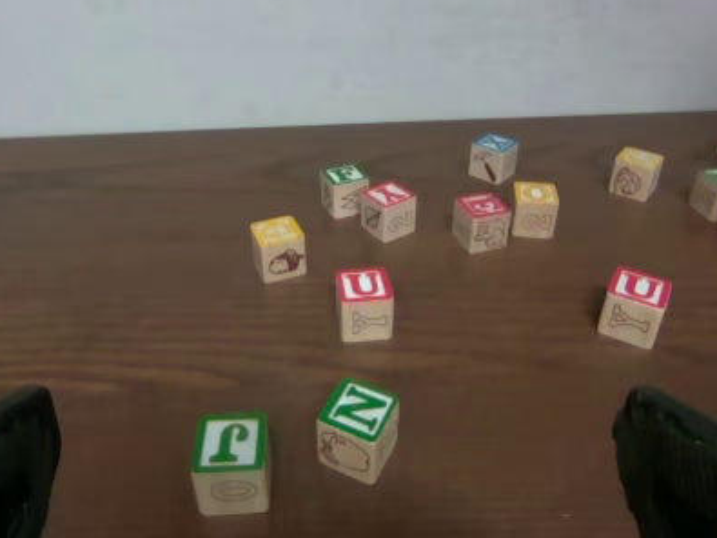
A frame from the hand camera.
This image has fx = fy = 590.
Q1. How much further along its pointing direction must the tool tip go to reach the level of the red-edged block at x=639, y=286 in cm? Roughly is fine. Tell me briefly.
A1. To be level with the red-edged block at x=639, y=286, the gripper must still advance 21 cm.

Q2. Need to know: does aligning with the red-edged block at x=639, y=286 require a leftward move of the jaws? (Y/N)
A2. N

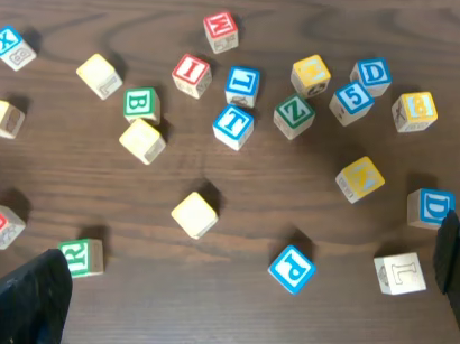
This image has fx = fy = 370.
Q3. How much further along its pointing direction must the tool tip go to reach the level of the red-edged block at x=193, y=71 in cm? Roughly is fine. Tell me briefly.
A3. To be level with the red-edged block at x=193, y=71, the gripper must still advance 30 cm.

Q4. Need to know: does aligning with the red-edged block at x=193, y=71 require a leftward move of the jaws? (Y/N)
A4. Y

